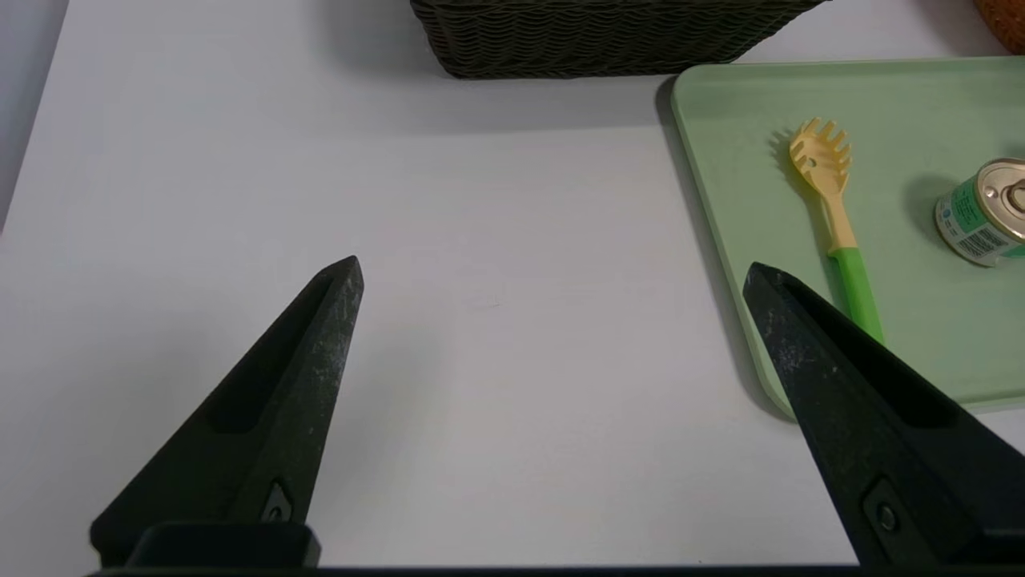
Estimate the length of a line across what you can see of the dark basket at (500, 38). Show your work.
Real span ≈ 23.3 cm
Opposite edges: (428, 39), (763, 39)
Apparent span = 763 − 428 = 335 px
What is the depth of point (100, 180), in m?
0.317
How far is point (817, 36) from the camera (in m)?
0.431
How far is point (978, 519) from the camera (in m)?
0.063
